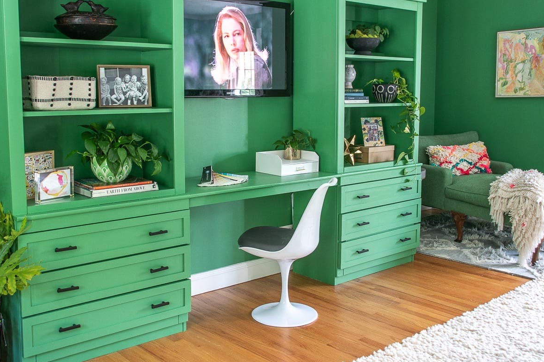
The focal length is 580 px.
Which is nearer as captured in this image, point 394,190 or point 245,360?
point 245,360

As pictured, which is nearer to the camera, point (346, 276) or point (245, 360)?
point (245, 360)

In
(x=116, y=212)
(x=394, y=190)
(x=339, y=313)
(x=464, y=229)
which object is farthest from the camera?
(x=464, y=229)

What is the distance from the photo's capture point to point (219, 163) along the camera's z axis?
3.67m

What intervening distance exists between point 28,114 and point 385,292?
7.80 feet

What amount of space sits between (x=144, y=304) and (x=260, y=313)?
2.34 ft

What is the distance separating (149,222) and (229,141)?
103 cm

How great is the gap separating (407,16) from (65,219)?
9.39ft

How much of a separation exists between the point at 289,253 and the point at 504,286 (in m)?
1.61

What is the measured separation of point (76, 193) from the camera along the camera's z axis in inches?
112

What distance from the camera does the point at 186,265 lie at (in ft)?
9.90

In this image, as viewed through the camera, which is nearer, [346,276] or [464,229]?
[346,276]

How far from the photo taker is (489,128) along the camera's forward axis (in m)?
5.66

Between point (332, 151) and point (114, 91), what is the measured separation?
1.50 m

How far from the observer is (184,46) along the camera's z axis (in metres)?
3.26

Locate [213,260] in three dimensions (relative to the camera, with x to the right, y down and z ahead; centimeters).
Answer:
(-38, 51, 371)

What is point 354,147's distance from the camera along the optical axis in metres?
4.06

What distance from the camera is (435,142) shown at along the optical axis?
5296 millimetres

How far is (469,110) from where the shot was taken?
579 centimetres

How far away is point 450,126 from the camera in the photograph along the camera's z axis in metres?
5.97

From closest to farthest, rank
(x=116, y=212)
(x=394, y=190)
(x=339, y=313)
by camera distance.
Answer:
(x=116, y=212) → (x=339, y=313) → (x=394, y=190)

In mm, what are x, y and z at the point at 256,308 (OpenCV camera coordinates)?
(-88, 735, 3363)

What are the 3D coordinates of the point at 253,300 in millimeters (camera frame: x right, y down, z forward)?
(-115, 726, 3552)
